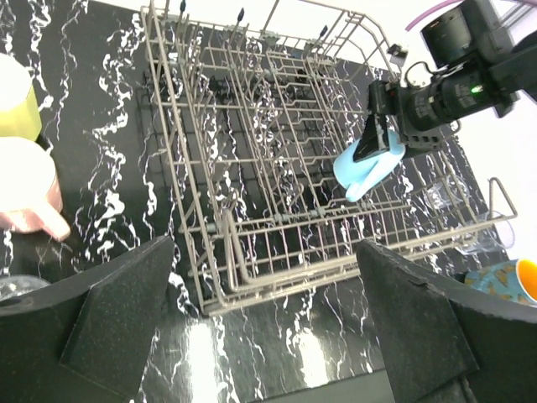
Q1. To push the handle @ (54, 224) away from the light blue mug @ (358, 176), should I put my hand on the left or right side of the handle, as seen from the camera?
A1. right

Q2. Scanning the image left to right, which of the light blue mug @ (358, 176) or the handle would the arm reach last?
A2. the light blue mug

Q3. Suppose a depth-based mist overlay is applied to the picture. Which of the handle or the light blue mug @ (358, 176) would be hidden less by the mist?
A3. the handle

